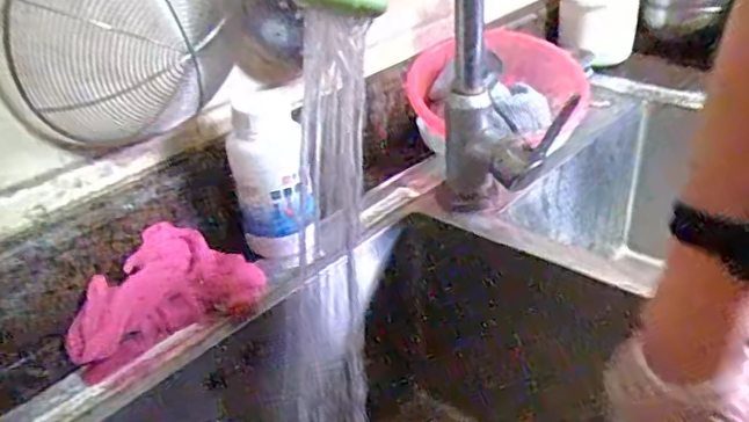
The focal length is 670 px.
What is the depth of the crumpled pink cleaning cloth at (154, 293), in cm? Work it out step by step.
Edges: (68, 357), (256, 265)
Physical span ~ 14.9 cm
Span in the image = sqrt((256 - 68)**2 + (357 - 265)**2) = 209 px
Distance from the camera = focal length * physical span / span in the image = 670 * 14.9 / 209 = 47.8 cm
